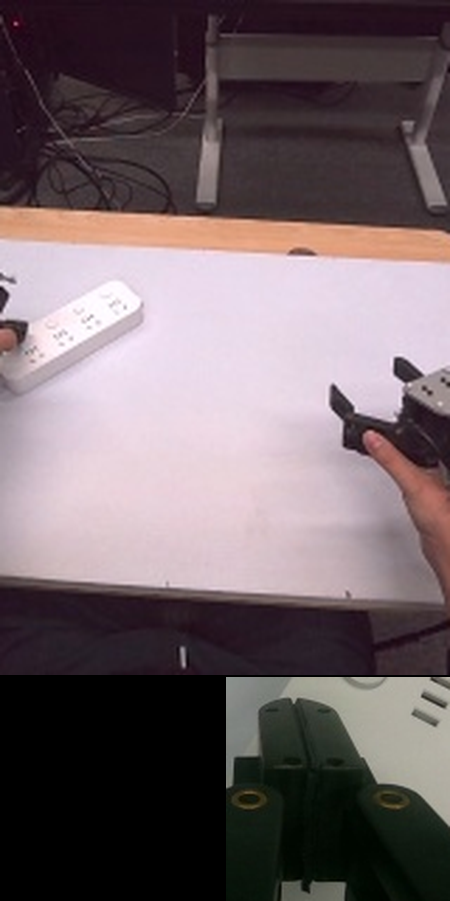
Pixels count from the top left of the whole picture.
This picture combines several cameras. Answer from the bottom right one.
**Tell me how far into the scene the spot at pixel [414, 787] sits, measured from the camera. Roughly is fine.**
120 millimetres

**Guess how far the spot at pixel [324, 833] is from the lens. Roughly is fine.**
85 millimetres

**distance from camera to the spot at pixel [314, 677]? Roughly is fine.**
124 millimetres

**Would you say the spot at pixel [244, 729] or the spot at pixel [364, 769] is farther from the camera?**
the spot at pixel [244, 729]

**How far away from the viewer does the spot at pixel [405, 804] sit? Roughly is fine.**
80 millimetres

**Estimate the distance from the camera to the spot at pixel [343, 884]. Roughly is fine.**
96 millimetres

**Between the spot at pixel [314, 677] and the spot at pixel [244, 729], how far is it? Roughly is fine.**
38 millimetres

